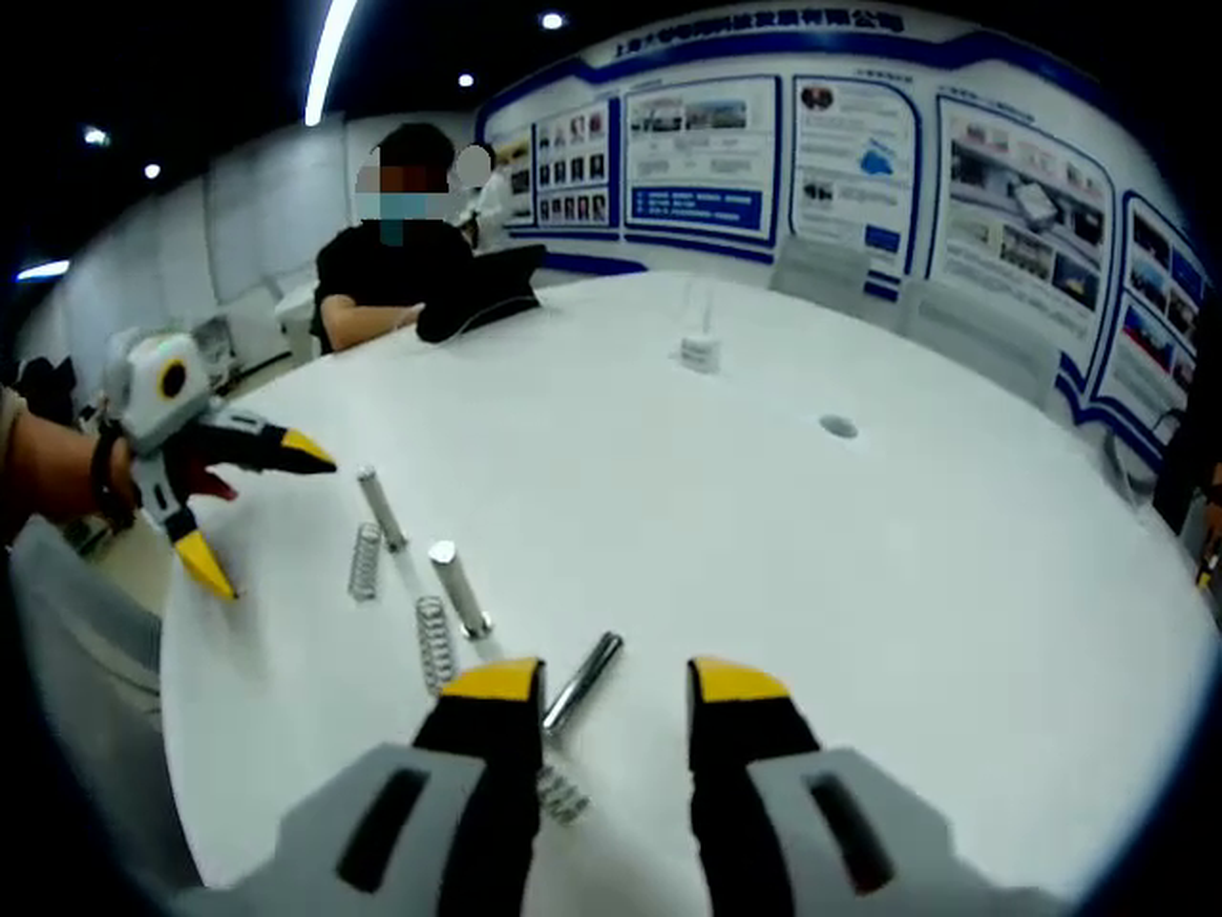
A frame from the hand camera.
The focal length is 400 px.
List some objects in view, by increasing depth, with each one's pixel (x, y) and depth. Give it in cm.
- metal spring: [560, 799]; 11.3 cm
- silver metal pin: [443, 556]; 14.7 cm
- silver metal pin: [573, 694]; 15.0 cm
- metal spring: [438, 661]; 16.3 cm
- silver metal pin: [367, 476]; 18.9 cm
- metal spring: [365, 556]; 20.5 cm
- black laptop: [495, 287]; 59.4 cm
- white chair: [294, 312]; 134.8 cm
- white chair: [829, 276]; 147.1 cm
- wall poster: [701, 157]; 179.5 cm
- wall poster: [575, 169]; 253.4 cm
- wall poster: [516, 148]; 287.9 cm

